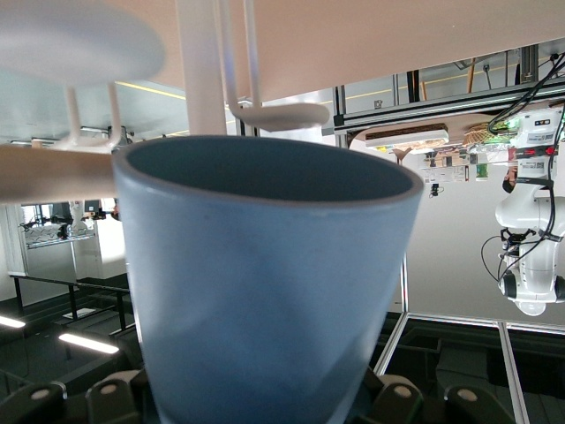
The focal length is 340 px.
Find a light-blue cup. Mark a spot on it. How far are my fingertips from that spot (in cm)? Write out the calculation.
Where the fingertips would meet: at (263, 345), depth ≈ 16.4 cm
Light-blue cup: at (266, 243), depth ≈ 6.9 cm
Ahead = object depth - fingertip depth = 6.9 - 16.4 = -9.5 cm
Right of the fingertips ≈ 0.6 cm
Down from the fingertips ≈ -5.7 cm
Straight-line distance = √(ahead² + right² + down²) = √((-9.5)² + 0.6² + (-5.7)²) = 11.1 cm
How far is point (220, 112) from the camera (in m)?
0.153
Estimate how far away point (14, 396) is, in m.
0.097
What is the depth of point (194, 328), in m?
0.079
